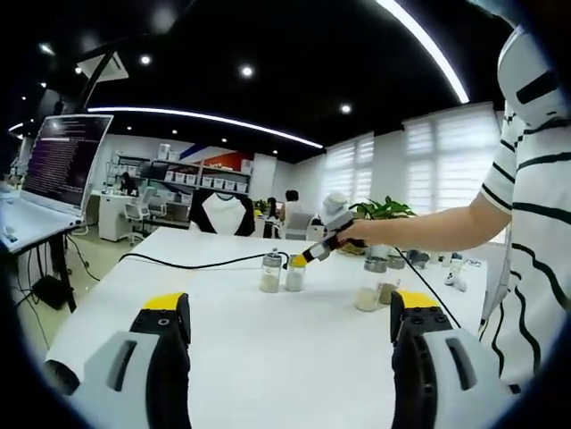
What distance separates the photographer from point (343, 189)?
3904 mm

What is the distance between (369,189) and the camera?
319.7 cm

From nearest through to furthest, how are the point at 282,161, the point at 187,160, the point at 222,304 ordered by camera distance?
the point at 222,304
the point at 187,160
the point at 282,161

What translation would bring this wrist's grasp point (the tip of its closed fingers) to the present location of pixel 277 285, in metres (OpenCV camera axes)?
(-0.033, 0.127, 0.304)

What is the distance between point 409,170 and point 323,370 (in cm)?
299.9

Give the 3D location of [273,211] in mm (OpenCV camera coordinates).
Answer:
(-353, -13, 3614)

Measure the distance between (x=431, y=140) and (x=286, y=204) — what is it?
2.52 meters

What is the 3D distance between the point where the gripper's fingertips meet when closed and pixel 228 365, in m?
0.16

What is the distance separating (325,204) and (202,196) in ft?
3.14

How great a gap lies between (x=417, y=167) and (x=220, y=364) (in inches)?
119.82

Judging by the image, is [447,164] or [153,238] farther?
[447,164]

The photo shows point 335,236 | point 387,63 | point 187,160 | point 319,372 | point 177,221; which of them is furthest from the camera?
point 187,160

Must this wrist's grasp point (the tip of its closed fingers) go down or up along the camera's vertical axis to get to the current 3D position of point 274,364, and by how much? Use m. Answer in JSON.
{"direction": "down", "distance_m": 0.147}

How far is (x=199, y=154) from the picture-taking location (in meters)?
4.76

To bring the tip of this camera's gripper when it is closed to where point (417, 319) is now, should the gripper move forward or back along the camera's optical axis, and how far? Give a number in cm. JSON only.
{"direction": "back", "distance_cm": 5.8}

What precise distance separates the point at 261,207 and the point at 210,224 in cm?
233.0

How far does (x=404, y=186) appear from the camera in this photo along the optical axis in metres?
2.52

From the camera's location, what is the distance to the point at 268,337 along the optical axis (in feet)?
0.81

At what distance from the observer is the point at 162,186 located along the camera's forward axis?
416.6 cm

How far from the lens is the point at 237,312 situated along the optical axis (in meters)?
0.30

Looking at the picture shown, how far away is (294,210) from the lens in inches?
113.24

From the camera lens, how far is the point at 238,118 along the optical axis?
380.0cm

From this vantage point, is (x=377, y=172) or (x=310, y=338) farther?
(x=377, y=172)

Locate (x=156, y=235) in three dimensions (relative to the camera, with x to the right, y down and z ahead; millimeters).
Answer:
(-615, 107, 688)

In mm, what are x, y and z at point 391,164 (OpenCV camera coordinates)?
(1678, -809, 2776)

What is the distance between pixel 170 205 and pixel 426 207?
5429mm
